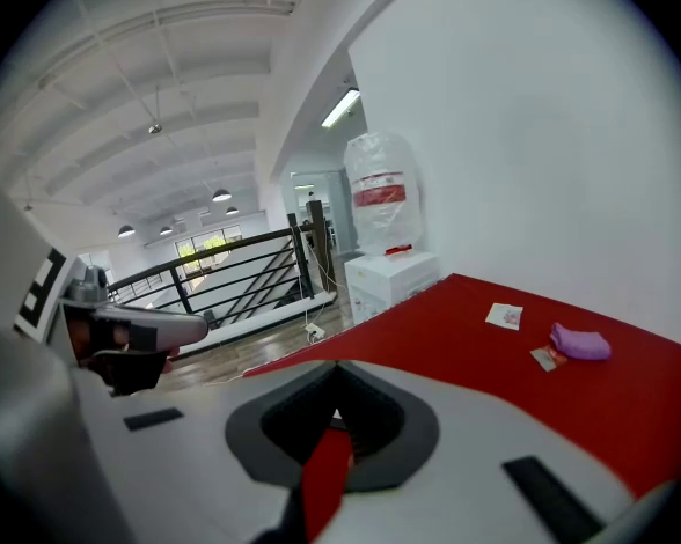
What distance separates the spot at (173,265) from the camera? Reply in plain English.
Answer: The z-distance from the camera to the spot at (173,265) is 136 cm.
What distance separates the spot at (335,191) from the camera? Reply in plain English.
Answer: The z-distance from the camera to the spot at (335,191) is 478 cm.
What distance separates the spot at (353,155) from the camera? Reply in plain English.
Answer: The z-distance from the camera to the spot at (353,155) is 56 cm.
What distance separates the spot at (326,272) from the camera? Reply in plain English.
Answer: The z-distance from the camera to the spot at (326,272) is 219 cm.
What distance separates the spot at (316,296) from the camera? Reply in plain English.
Answer: The z-distance from the camera to the spot at (316,296) is 230 cm.
What distance separates the spot at (290,144) from the camera? Reply in plain English.
Answer: The z-distance from the camera to the spot at (290,144) is 205 cm.
